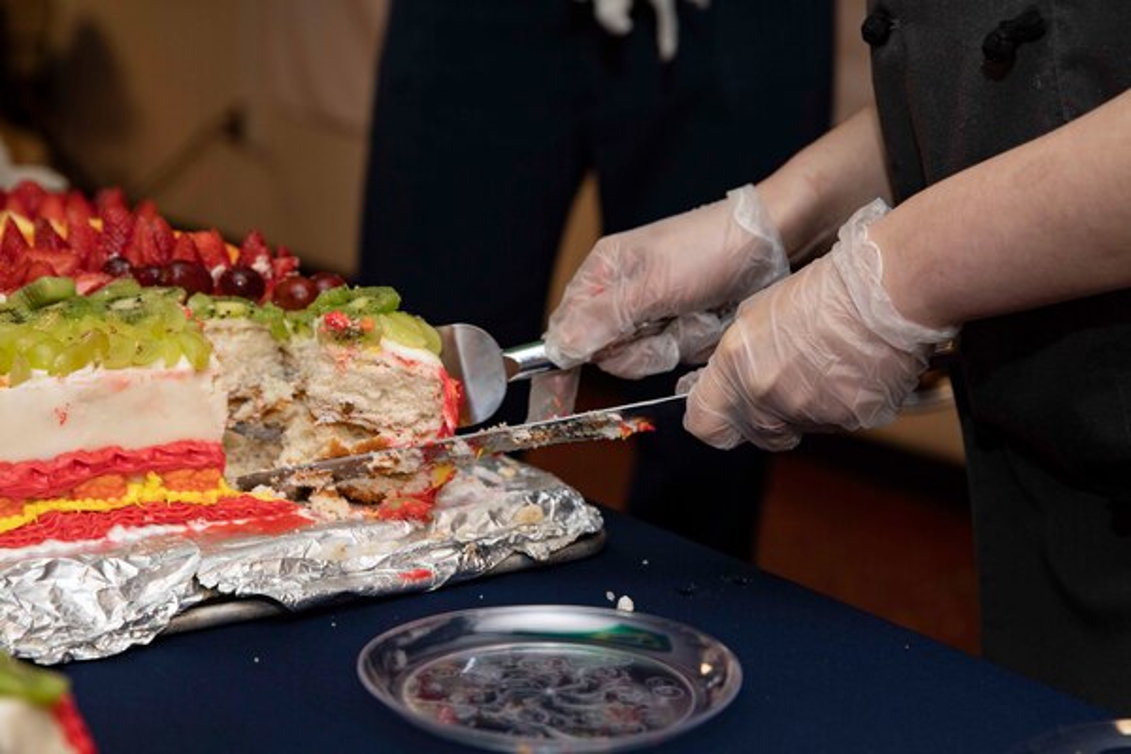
Let me check the distance from the clear plastic glove at pixel (813, 353) to the knife at pixel (466, 447). Tell me briefly.
Answer:
The distance is about 0.18 m.
The clear plastic glove at pixel (813, 353) width? Tell me briefly.
Answer:
That'd be about 0.11 m.
Estimate how far from the lens the clear plastic glove at pixel (813, 353) is. Tell me briefly.
Answer:
I'd say 1.25 m.
